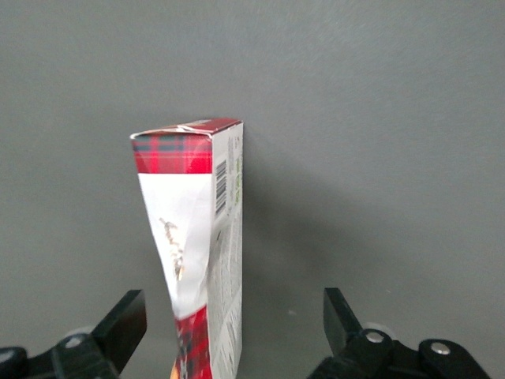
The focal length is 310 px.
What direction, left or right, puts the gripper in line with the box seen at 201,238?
Left, that's it.

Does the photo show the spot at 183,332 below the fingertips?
Yes.

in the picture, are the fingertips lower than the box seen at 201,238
Yes.

